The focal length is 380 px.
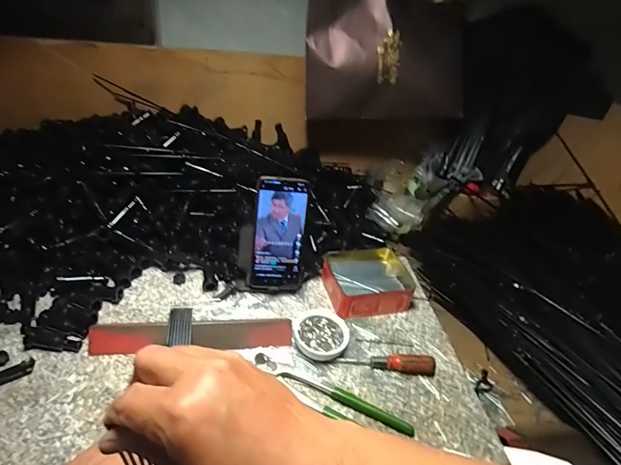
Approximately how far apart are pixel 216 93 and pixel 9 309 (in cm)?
52.4

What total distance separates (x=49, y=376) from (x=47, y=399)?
31 millimetres

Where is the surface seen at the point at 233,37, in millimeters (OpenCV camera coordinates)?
(-196, -491, 946)

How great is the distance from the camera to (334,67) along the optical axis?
66.1 cm

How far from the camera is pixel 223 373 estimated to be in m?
0.183

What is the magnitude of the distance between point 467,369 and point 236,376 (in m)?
0.473

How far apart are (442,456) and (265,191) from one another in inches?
16.24

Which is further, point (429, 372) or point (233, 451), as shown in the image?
point (429, 372)

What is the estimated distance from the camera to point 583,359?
0.504 metres

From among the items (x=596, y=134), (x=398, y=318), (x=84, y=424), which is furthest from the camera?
(x=596, y=134)

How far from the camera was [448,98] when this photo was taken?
729mm

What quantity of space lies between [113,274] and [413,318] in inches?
18.71

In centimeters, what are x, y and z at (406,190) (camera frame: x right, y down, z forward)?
(21.8, -9.7, 90.0)

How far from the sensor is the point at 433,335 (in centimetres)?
58.5

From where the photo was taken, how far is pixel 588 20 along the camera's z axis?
2.703 ft

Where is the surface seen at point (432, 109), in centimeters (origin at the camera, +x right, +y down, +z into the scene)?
(22.6, -22.9, 73.4)

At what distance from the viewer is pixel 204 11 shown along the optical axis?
86.5 centimetres

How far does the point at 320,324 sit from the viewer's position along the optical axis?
0.552 m

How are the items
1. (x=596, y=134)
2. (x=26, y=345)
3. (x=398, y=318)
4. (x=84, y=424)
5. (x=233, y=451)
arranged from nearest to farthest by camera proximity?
(x=233, y=451) < (x=84, y=424) < (x=26, y=345) < (x=398, y=318) < (x=596, y=134)

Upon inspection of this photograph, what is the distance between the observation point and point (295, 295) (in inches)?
23.89

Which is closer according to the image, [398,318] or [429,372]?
[429,372]

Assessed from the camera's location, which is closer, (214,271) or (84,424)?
(84,424)

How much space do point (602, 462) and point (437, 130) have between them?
1.981 feet
